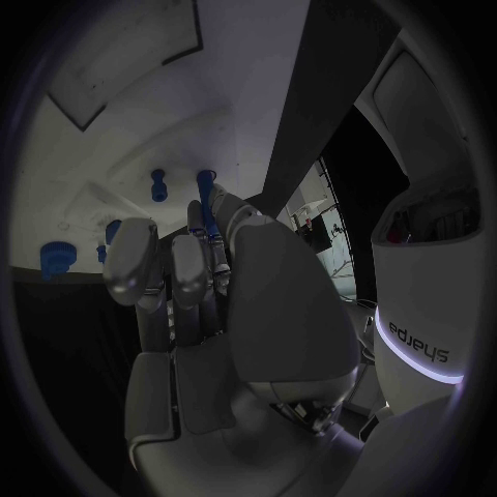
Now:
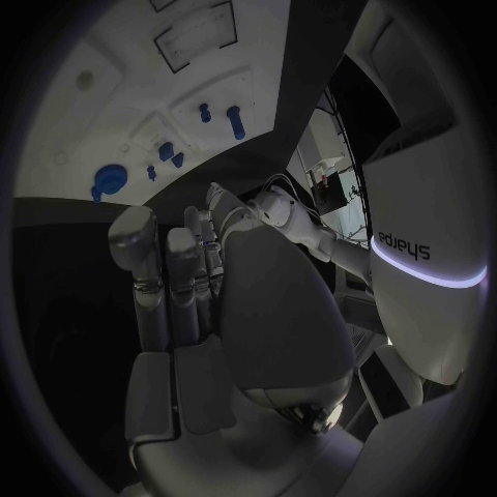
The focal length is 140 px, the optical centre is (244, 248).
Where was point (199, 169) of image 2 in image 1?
[169, 238]
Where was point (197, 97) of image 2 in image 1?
[145, 161]
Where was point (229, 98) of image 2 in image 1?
[198, 160]
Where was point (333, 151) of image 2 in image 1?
[317, 195]
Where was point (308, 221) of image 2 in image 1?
hidden
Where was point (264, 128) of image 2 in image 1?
[250, 192]
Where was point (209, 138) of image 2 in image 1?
[176, 209]
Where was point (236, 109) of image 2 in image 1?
[210, 173]
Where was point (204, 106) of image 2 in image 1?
[158, 173]
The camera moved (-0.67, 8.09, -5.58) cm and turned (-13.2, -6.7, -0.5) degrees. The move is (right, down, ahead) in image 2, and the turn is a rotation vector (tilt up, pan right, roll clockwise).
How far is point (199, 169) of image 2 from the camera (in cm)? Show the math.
Match in image 1: (169, 238)
Lens distortion: too large to triangulate
Estimated depth ~ 31.6 cm
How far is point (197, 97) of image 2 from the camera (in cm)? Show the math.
Match in image 1: (145, 161)
Lens distortion: too large to triangulate
Estimated depth ~ 13.2 cm
